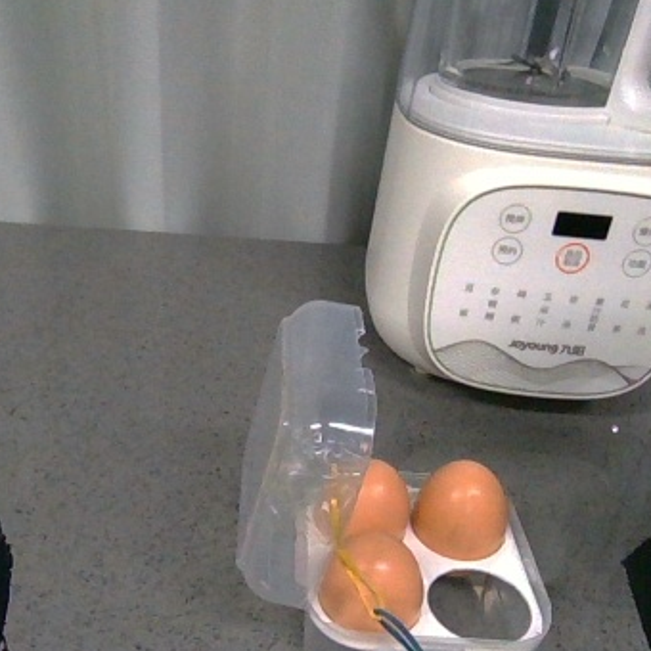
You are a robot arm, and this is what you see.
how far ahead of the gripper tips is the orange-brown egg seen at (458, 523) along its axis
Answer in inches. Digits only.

6.9

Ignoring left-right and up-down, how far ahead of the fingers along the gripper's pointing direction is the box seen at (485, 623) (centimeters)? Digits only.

14.4

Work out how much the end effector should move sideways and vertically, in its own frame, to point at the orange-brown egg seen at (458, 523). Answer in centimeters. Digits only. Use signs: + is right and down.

(+8.0, +14.4)

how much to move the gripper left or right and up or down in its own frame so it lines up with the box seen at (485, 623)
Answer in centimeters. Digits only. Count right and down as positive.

(+8.7, +17.0)

